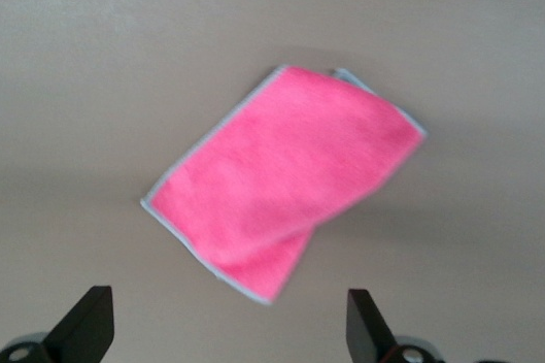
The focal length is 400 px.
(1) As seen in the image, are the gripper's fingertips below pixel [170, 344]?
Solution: No.
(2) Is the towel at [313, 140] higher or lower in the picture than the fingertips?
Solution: The towel at [313, 140] is higher in the picture.
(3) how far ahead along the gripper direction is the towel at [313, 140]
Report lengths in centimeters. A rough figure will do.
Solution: Looks like 20 cm.
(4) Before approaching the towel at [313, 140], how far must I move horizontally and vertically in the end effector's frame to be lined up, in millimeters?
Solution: Move the gripper 61 mm to the right and 47 mm up.
